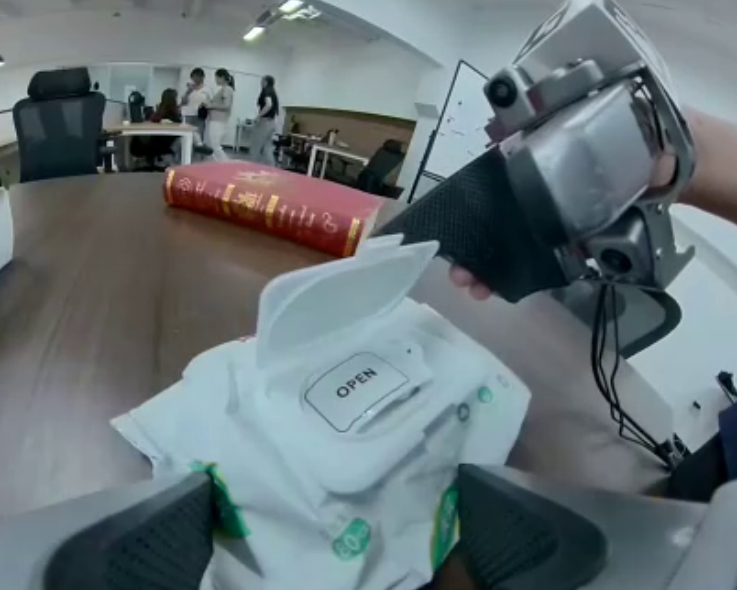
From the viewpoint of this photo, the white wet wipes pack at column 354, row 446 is 8.5 cm away.
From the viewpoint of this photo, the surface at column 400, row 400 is 10.6 cm away.
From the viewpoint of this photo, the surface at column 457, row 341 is 12.9 cm away.
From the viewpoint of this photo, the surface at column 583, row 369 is 29.3 cm away.
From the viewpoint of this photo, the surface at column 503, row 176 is 14.5 cm away.
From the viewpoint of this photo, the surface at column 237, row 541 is 6.7 cm away.
